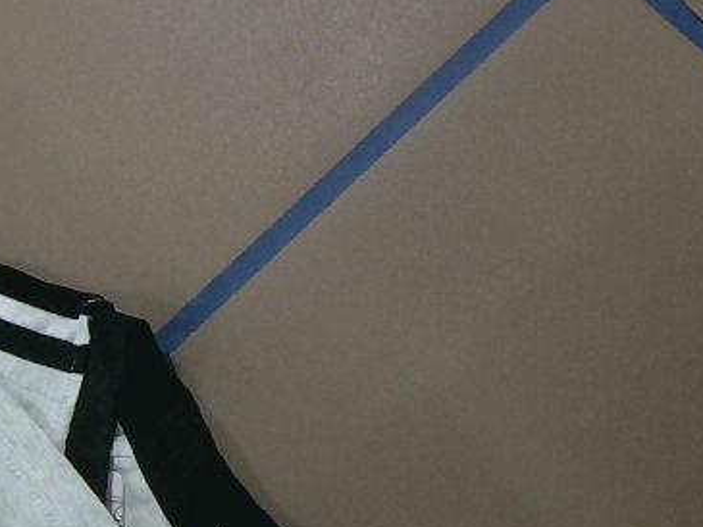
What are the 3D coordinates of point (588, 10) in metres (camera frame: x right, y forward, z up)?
(0.087, 0.334, 0.092)

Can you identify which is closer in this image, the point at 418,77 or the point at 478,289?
the point at 478,289

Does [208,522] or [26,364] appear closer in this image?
[208,522]

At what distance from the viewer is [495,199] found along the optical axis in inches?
12.73

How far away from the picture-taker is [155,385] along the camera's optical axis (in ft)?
1.075

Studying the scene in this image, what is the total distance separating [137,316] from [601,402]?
17.3 cm

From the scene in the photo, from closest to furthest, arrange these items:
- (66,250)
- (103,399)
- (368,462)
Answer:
1. (368,462)
2. (103,399)
3. (66,250)

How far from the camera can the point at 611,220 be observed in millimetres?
314

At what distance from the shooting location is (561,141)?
1.063ft

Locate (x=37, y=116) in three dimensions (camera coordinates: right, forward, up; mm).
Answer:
(-128, 370, 60)

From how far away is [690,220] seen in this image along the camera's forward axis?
12.14 inches

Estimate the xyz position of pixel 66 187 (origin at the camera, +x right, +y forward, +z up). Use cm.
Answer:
(-11.4, 35.9, 3.0)

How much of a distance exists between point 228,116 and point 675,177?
0.550 feet

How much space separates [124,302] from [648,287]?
0.192 meters

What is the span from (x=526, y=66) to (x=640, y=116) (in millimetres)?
45

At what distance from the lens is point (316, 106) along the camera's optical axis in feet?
1.135

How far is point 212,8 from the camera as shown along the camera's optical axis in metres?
0.366

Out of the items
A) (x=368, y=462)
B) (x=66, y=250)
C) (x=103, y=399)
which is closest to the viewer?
(x=368, y=462)

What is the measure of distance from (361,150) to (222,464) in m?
0.127

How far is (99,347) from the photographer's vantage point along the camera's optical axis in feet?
1.095

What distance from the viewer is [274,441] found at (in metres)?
0.317

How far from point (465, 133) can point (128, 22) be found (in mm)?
147

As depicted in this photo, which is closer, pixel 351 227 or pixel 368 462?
pixel 368 462
